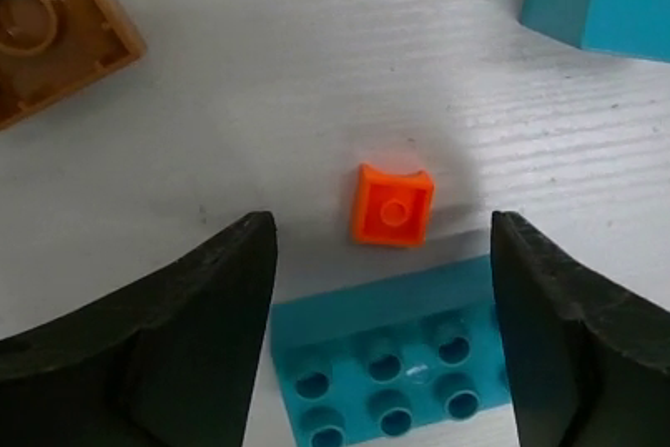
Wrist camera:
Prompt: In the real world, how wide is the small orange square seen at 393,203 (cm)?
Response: 1.7 centimeters

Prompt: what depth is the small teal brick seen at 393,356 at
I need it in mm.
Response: 144 millimeters

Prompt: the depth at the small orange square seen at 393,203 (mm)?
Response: 149 millimeters

